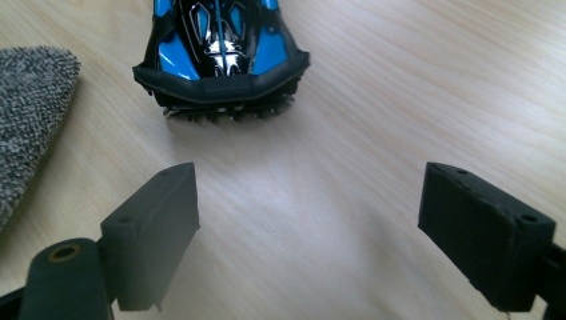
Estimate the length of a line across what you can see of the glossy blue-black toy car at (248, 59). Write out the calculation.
Actual size ≈ 6.7 cm
Edges: (144, 59), (309, 59)
Size in pixels = 309 − 144 = 165 px
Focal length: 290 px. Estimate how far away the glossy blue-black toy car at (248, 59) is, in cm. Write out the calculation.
Depth = focal length × actual size / size in pixels = 290 × 6.7 / 165 = 11.8 cm
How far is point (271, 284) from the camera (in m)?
0.106
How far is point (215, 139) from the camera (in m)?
0.134
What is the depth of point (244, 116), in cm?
14.1
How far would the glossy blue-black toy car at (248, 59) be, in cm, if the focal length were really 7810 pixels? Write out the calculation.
Depth = focal length × actual size / size in pixels = 7810 × 6.7 / 165 = 317.1 cm
